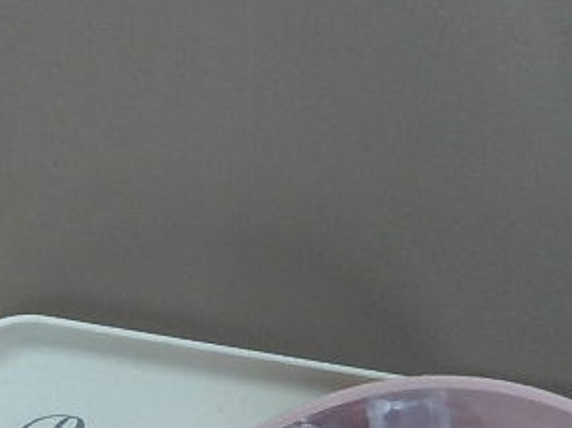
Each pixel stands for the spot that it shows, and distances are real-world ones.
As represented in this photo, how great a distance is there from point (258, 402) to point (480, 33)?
0.171 meters

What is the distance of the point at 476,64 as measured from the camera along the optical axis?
1.229ft

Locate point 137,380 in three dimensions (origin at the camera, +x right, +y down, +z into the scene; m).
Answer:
(-0.056, 0.063, 0.332)

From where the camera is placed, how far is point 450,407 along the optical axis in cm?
27.4

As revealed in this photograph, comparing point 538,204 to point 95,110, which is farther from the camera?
point 538,204

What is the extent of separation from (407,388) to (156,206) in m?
0.127

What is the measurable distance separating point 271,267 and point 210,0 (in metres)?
0.108

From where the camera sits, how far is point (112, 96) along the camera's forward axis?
1.143 feet

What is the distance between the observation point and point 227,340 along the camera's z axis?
342mm

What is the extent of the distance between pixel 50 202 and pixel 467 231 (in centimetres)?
16.3

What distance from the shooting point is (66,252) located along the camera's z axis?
0.337m

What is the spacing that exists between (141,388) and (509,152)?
17.2 centimetres

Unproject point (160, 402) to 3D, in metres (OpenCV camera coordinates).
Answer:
(-0.047, 0.071, 0.333)

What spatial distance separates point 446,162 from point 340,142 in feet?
0.139

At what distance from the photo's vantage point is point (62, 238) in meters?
0.337

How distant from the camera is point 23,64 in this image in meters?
0.344

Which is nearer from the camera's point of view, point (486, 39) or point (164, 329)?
point (164, 329)

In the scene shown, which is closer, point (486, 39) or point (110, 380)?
point (110, 380)

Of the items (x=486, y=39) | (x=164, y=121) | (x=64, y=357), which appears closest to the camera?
(x=64, y=357)

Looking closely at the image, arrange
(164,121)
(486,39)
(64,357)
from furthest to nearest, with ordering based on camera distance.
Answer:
(486,39), (164,121), (64,357)

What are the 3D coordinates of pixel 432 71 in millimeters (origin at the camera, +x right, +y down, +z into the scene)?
(57, -56, 371)

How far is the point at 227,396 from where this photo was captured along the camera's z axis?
337 millimetres

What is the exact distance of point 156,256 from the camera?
1.123ft
